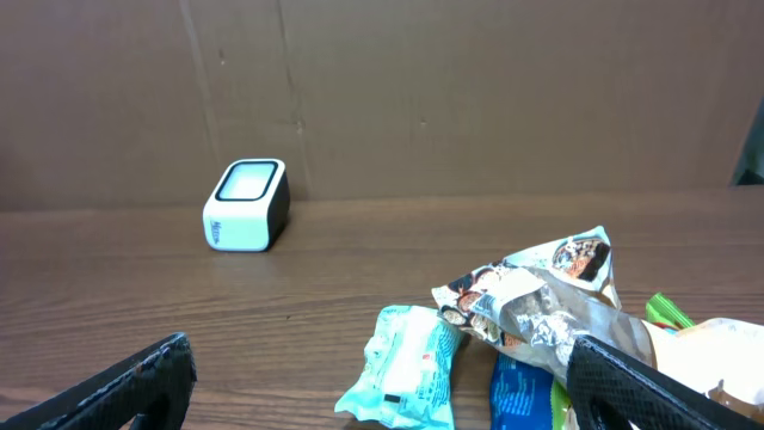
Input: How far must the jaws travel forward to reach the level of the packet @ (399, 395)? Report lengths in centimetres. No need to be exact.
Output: 11 centimetres
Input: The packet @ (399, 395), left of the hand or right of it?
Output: Right
